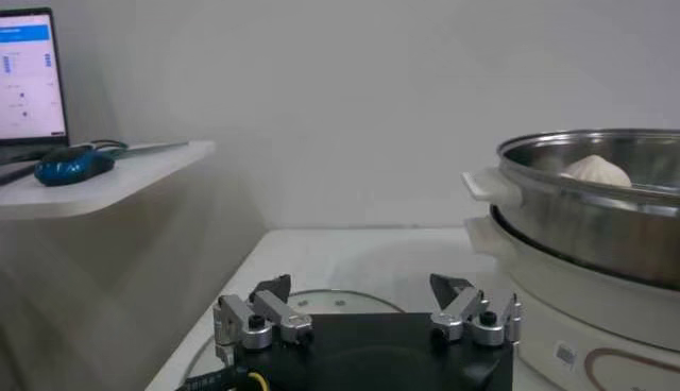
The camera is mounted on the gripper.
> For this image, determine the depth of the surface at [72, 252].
85.6cm
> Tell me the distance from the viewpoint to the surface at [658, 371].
26.9cm
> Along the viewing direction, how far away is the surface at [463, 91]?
63.7cm
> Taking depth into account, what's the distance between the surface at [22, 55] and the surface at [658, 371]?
99.8cm
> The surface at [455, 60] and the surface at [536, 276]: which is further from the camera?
the surface at [455, 60]
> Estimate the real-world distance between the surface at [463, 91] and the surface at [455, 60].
5.8cm
